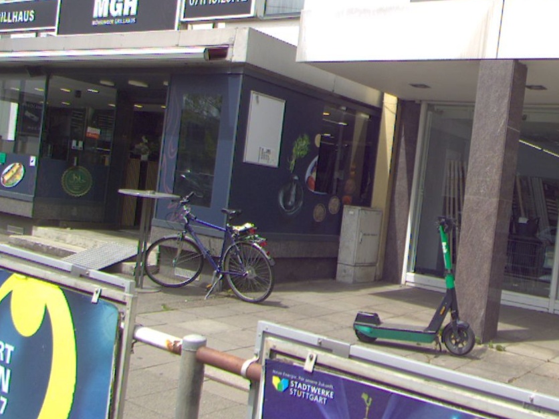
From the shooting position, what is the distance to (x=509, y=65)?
642 cm

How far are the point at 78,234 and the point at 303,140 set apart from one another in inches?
156

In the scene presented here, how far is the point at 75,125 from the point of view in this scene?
18.0m

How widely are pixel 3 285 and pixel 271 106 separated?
11.9 ft

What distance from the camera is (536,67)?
6.67 m

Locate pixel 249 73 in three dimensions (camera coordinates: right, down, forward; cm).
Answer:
(-35, -161, 839)

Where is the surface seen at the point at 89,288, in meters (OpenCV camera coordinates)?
(-2.12, 0.87, 8.18)

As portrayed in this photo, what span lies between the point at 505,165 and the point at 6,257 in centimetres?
694

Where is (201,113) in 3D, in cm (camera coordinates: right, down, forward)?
(-95, -119, 881)

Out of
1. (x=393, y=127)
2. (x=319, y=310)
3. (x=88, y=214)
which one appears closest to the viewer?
(x=319, y=310)

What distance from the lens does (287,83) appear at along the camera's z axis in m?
8.94

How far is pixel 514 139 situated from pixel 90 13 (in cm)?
696

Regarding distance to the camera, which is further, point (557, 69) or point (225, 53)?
point (225, 53)

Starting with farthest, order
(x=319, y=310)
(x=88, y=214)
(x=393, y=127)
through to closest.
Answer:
(x=88, y=214), (x=393, y=127), (x=319, y=310)

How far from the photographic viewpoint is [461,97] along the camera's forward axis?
910 centimetres

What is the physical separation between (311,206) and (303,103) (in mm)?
1399

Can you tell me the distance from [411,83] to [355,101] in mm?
1505

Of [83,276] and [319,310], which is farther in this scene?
[83,276]

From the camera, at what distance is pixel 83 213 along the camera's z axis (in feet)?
38.7

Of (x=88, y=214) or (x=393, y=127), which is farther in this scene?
(x=88, y=214)

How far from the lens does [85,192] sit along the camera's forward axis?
464 inches

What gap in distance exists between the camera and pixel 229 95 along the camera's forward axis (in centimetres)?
846

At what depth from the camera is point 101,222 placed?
12.0 metres
